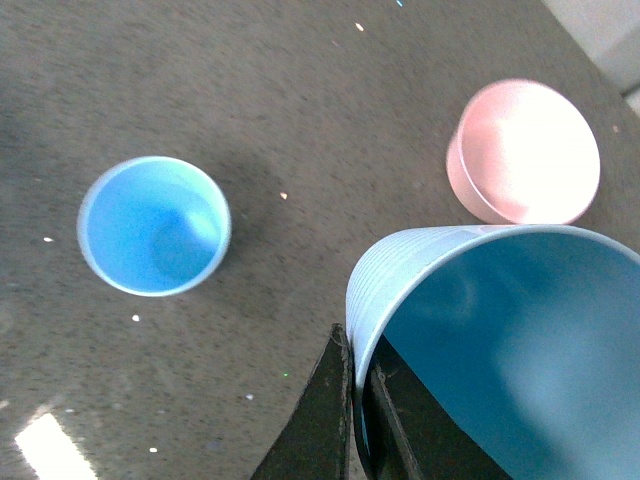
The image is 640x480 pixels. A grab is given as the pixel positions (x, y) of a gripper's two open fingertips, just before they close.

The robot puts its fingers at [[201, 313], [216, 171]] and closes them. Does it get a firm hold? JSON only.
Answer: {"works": true}

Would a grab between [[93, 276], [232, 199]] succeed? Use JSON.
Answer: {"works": true}

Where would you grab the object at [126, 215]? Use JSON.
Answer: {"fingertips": [[99, 286], [224, 188]]}

